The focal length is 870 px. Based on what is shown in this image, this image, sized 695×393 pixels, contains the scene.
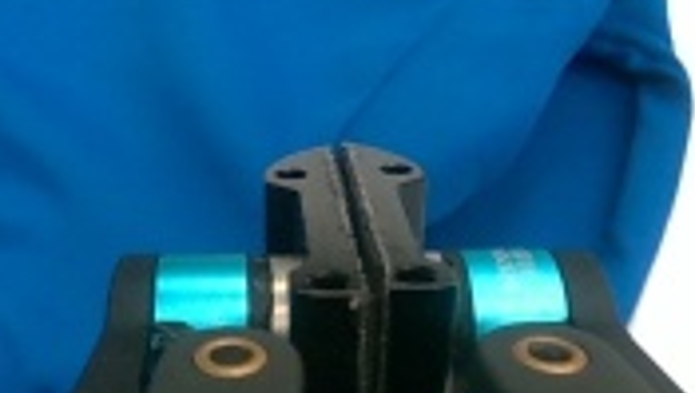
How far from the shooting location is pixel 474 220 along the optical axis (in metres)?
0.178

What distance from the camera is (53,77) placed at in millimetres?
198

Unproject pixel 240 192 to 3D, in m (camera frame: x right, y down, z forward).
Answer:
(-0.022, -0.001, 0.176)

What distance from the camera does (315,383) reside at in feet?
0.288

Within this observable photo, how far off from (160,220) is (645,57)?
0.345 ft

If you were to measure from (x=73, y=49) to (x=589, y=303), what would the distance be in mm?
151

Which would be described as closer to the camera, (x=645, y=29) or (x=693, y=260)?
(x=693, y=260)

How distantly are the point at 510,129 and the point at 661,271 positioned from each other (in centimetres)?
3.9

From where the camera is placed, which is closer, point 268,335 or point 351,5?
point 268,335

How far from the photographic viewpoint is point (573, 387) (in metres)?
0.071

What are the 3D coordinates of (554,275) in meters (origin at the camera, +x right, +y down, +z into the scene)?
(0.021, 0.008, 0.094)

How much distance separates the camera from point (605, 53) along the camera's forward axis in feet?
0.629

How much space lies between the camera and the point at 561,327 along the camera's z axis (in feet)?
0.260

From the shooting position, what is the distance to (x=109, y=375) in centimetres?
7.9

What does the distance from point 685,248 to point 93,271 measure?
0.362 ft

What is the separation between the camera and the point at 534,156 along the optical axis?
0.184 m

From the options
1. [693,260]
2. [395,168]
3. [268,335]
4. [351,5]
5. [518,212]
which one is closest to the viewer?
[268,335]

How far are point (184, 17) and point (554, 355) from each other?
148 millimetres

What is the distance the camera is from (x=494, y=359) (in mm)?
75

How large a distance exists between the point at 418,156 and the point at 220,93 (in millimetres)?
48

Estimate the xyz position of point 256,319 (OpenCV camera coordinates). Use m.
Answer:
(-0.010, 0.013, 0.090)

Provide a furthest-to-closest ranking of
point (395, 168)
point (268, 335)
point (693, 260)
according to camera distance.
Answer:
point (693, 260)
point (395, 168)
point (268, 335)

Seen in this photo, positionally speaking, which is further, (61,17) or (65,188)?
(61,17)
